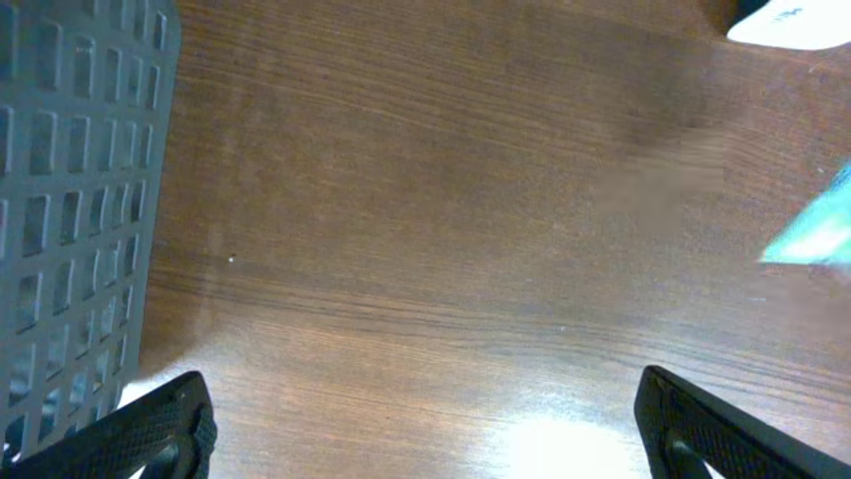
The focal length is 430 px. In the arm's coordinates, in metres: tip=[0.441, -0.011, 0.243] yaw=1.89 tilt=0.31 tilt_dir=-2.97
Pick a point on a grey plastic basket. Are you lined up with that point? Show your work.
Grey plastic basket: at (67, 200)
Where the gripper would land: (410, 235)
Error right in the image: about -0.179 m
Error up in the image: about 0.033 m
Image right, in the arm's axes = (cos(yaw), sin(yaw)) = (cos(1.89), sin(1.89)) = (-0.314, 0.949)
Image up, in the arm's axes = (-sin(yaw), cos(yaw)) = (-0.949, -0.314)
Move = error right * image right + error up * image up = -0.179 * (-0.314, 0.949) + 0.033 * (-0.949, -0.314) = (0.025, -0.180) m
Goal = tip + move = (0.441, -0.011) + (0.025, -0.180) = (0.466, -0.191) m
Length of the move = sqrt(0.025^2 + (-0.180)^2) = 0.182 m
Lined up (within 0.02 m)? 0.182 >= 0.02, so no
